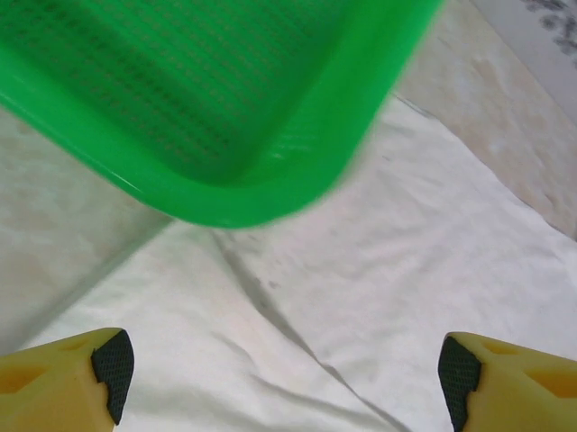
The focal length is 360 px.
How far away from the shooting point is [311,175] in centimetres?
15.5

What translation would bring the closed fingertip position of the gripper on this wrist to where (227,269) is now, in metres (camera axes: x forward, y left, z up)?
(0.139, 0.037, 0.001)

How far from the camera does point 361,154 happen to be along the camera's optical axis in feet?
0.942

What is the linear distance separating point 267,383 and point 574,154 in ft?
1.415

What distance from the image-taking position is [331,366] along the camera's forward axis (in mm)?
252

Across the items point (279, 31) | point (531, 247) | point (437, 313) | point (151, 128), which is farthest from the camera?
point (531, 247)

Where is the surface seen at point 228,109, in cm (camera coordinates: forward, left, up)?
(24.3, 3.7, 7.5)

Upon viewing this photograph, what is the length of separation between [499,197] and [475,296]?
10.4cm

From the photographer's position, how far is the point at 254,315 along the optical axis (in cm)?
23.5

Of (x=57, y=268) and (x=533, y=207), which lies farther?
(x=533, y=207)

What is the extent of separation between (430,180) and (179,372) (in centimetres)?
25.2

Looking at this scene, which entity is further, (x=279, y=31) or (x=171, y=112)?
(x=279, y=31)

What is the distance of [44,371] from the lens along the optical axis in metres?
0.070

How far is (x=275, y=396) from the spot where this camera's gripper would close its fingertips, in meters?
0.163

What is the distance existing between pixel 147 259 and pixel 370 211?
16.9 centimetres

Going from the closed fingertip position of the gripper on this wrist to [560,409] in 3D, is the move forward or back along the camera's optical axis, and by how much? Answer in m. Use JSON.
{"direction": "back", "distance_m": 0.036}

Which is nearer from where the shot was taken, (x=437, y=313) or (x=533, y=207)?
(x=437, y=313)

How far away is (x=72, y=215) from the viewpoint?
20.1 cm

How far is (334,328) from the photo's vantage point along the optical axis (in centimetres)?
25.7

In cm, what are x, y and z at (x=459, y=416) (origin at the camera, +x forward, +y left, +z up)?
(8.6, -4.3, -4.8)

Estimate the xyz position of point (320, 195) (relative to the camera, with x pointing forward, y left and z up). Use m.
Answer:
(0.155, -0.017, 0.010)

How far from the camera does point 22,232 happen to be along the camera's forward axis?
19.1 cm

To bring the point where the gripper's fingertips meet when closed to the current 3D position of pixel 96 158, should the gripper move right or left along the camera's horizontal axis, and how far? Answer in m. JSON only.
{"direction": "left", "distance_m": 0.065}

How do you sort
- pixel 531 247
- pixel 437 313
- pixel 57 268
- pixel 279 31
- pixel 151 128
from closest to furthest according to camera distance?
1. pixel 57 268
2. pixel 151 128
3. pixel 279 31
4. pixel 437 313
5. pixel 531 247

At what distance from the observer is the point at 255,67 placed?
25.5 centimetres

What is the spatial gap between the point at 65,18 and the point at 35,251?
0.141 meters

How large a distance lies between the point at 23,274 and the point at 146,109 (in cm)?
11.8
